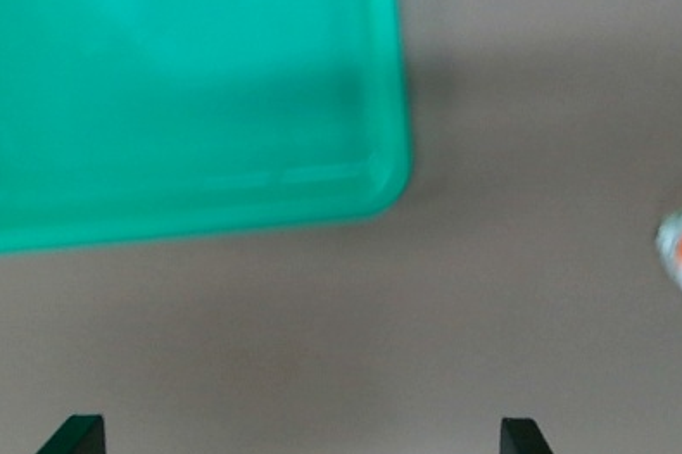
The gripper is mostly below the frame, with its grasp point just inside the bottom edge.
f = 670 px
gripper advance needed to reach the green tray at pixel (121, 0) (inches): 10.8
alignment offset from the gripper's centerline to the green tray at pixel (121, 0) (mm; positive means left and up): 134, 153
